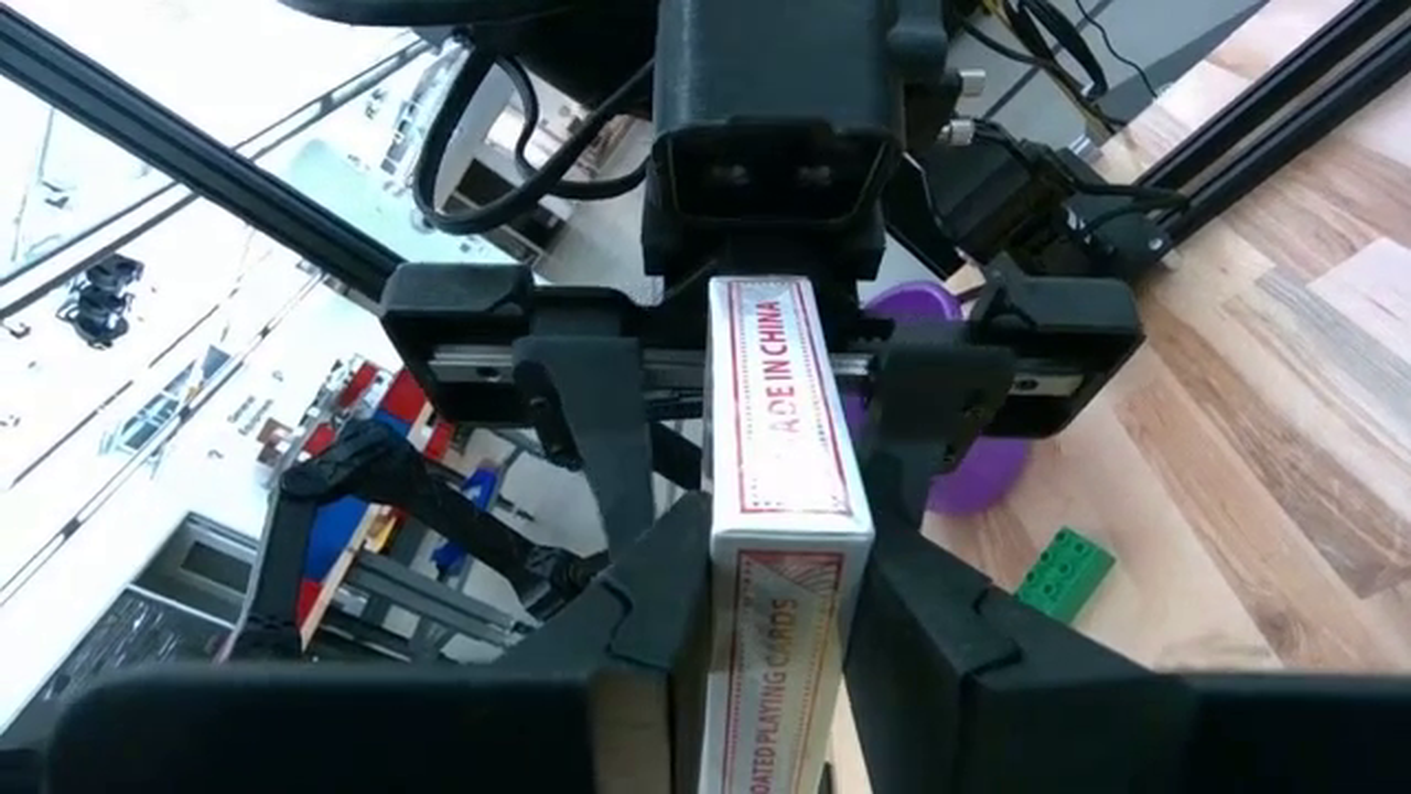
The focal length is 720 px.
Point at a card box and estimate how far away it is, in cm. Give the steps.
Location: (774, 477)
Edge pixels: (711, 534), (871, 537)
Span in the image = √((871 − 711)² + (537 − 534)²) = 160 px
Actual span ≈ 1.9 cm
Depth = focal length × actual span / span in the image = 720 × 1.9 / 160 = 8.6 cm
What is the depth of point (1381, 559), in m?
0.342
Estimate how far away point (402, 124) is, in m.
4.397
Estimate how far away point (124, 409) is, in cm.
422.6
